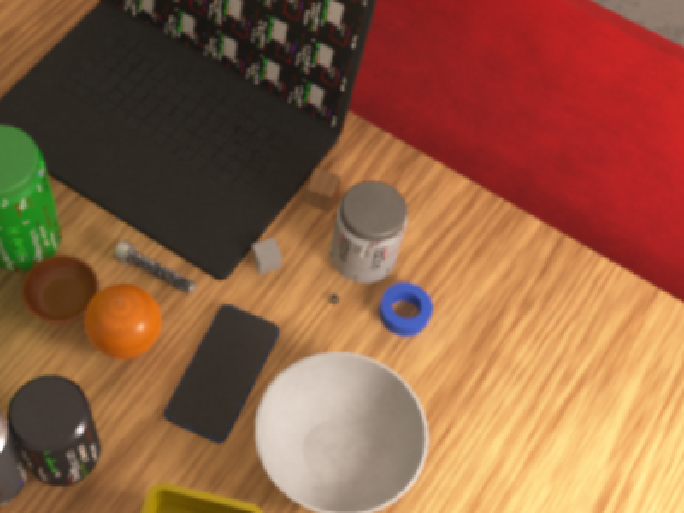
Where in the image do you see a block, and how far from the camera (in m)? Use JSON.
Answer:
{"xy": [322, 190], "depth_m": 1.160}

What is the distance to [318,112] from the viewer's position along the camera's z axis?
121.5 centimetres

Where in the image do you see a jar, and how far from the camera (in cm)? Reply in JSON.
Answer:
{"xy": [7, 197], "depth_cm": 98.6}

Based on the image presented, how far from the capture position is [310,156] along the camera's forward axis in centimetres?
120.5

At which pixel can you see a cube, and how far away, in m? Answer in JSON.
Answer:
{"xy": [265, 255], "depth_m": 1.118}

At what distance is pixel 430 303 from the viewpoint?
3.665ft

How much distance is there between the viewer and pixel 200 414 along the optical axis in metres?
1.038

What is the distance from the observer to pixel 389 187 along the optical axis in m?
1.086

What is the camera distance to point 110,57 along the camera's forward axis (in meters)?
1.247

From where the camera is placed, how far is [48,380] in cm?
93.2

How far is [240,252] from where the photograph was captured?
1133mm

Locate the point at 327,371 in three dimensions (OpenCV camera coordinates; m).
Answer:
(-0.015, 0.116, 1.046)

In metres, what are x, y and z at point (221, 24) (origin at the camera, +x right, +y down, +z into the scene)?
(-0.139, -0.267, 1.205)
